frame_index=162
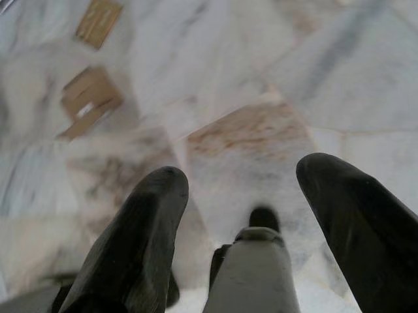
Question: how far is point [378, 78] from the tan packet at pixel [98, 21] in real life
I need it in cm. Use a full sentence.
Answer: The vector from the tan packet at pixel [98, 21] to point [378, 78] has a length of 77.3 cm.

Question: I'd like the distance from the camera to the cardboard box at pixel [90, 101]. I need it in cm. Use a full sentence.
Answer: The camera is separated from the cardboard box at pixel [90, 101] by 76.8 cm.

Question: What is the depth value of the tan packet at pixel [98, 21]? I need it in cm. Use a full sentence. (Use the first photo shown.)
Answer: In camera coordinates, the tan packet at pixel [98, 21] has a depth of 79.0 cm.

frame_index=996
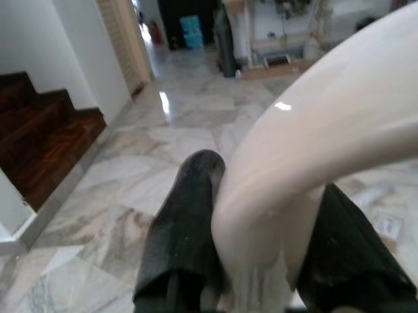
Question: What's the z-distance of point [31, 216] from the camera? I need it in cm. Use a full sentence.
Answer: In this image, the depth of point [31, 216] is roughly 122.5 cm.

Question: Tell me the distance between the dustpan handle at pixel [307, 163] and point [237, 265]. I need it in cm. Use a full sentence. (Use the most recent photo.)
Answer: The vector from the dustpan handle at pixel [307, 163] to point [237, 265] has a length of 2.9 cm.

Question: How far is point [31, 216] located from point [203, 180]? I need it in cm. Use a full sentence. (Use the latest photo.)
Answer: The distance from point [31, 216] to point [203, 180] is 144.5 cm.

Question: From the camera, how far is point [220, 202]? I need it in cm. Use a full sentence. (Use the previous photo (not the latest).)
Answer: The distance from the camera to point [220, 202] is 64.2 cm.

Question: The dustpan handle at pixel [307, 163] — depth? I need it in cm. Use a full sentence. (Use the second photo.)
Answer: The dustpan handle at pixel [307, 163] has a depth from the camera of 6.2 cm.

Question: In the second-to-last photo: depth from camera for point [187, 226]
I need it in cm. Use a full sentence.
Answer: The depth at point [187, 226] is 65.4 cm.

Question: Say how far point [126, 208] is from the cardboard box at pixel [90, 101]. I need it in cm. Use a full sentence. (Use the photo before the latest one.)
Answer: Measured point to point, point [126, 208] and the cardboard box at pixel [90, 101] are 78.9 cm apart.

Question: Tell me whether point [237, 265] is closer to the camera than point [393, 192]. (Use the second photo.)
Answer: Yes.

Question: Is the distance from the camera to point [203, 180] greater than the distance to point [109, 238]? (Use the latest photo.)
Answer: No.

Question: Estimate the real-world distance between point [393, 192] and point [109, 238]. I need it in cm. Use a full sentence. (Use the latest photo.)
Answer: The real-world distance between point [393, 192] and point [109, 238] is approximately 119.8 cm.

